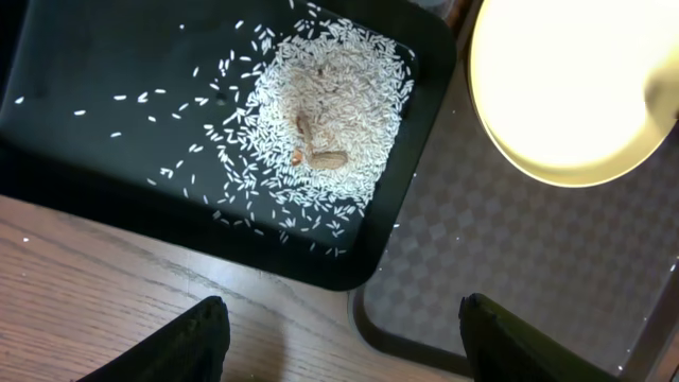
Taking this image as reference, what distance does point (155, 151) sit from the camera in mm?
233

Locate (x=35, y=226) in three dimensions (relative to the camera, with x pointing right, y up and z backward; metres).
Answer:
(-0.209, -0.024, -0.232)

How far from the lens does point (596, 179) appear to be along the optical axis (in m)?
0.28

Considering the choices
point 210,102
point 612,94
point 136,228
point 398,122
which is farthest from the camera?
point 612,94

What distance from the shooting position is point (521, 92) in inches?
10.38

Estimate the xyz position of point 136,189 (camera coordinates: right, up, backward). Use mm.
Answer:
(-142, 2, -235)

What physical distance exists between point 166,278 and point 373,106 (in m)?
0.20

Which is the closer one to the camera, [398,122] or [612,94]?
[398,122]

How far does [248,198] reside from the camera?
24.8cm

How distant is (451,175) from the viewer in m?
0.27

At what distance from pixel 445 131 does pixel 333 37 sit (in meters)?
0.11

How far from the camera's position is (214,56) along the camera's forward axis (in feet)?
0.75

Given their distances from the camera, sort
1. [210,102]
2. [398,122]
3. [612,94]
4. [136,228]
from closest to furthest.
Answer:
1. [136,228]
2. [210,102]
3. [398,122]
4. [612,94]

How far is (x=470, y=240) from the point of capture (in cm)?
27.9

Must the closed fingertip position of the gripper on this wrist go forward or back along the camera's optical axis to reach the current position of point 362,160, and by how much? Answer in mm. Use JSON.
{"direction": "forward", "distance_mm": 158}

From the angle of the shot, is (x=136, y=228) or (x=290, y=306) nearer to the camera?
(x=136, y=228)

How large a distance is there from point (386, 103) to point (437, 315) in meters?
0.18

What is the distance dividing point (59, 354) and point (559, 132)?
0.42 m

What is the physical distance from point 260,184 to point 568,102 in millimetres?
248

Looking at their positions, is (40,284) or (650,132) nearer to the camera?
(40,284)

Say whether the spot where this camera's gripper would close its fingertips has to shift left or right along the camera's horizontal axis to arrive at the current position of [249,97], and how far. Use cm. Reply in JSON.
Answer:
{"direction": "left", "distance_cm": 6.3}

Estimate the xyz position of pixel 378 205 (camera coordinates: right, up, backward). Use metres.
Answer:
(0.027, -0.010, -0.256)

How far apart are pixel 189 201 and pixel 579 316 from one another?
345 millimetres

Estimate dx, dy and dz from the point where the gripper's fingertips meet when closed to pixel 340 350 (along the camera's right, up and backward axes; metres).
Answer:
(-0.001, -0.096, -0.186)

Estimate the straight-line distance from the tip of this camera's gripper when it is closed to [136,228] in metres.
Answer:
0.17

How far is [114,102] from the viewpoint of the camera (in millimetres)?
224

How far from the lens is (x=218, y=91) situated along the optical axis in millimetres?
233
